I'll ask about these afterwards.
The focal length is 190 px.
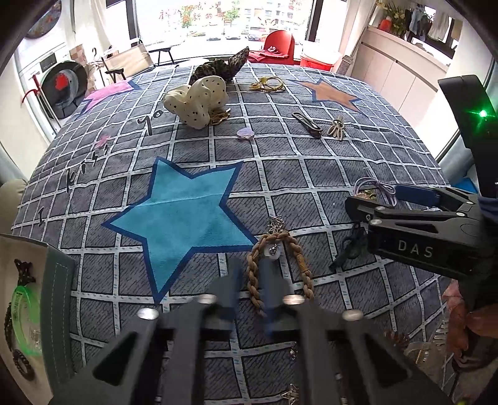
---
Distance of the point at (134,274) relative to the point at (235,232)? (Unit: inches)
Approx. 3.3 in
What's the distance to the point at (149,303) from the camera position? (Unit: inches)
Approx. 4.3 in
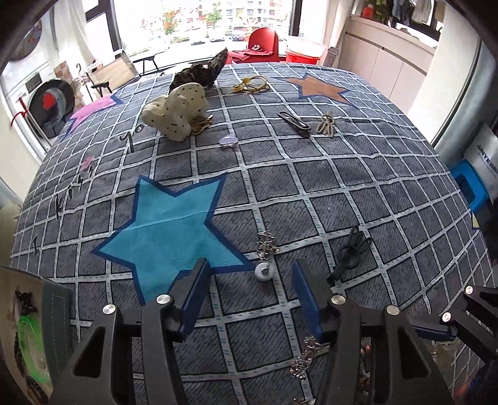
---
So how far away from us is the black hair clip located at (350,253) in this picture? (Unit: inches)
Approx. 5.1 in
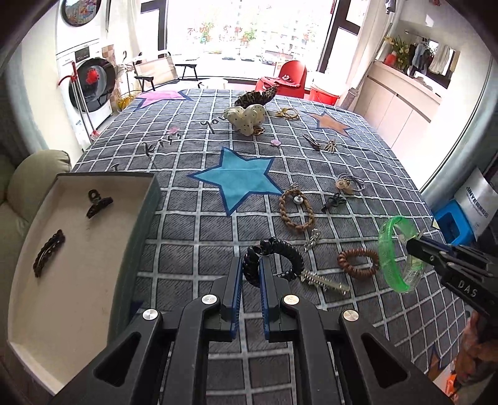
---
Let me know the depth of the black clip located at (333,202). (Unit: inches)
Approx. 10.3 in
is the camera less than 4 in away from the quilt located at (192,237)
No
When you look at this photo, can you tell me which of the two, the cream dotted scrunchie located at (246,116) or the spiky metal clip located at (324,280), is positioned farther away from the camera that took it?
The cream dotted scrunchie
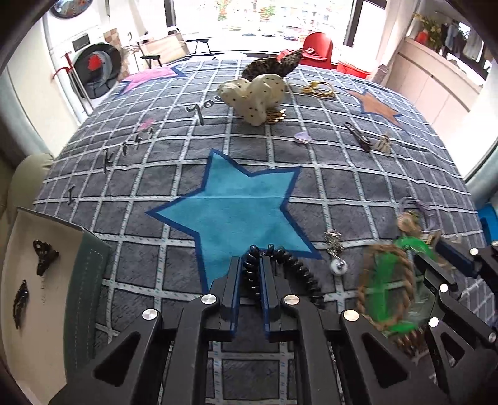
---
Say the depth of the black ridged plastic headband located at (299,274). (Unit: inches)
Approx. 4.8 in
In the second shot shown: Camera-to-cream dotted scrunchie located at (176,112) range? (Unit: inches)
Approx. 6.5 in
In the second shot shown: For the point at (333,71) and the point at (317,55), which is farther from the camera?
The point at (317,55)
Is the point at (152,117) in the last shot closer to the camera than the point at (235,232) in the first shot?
No
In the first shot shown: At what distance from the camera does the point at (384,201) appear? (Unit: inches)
Approx. 6.6 in
